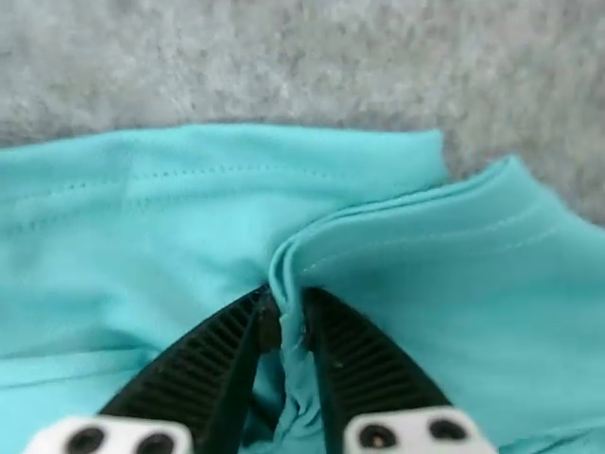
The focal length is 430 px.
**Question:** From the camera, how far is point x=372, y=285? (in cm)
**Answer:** Around 11.7 cm

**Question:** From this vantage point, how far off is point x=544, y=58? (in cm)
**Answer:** Around 9.6 cm

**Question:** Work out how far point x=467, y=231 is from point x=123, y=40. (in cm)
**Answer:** Around 9.2 cm

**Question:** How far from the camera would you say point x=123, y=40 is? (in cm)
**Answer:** Around 9.5 cm

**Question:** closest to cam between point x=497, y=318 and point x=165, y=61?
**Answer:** Point x=165, y=61

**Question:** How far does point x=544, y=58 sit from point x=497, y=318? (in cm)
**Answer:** Around 6.8 cm

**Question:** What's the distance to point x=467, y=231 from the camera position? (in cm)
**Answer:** Around 10.8 cm

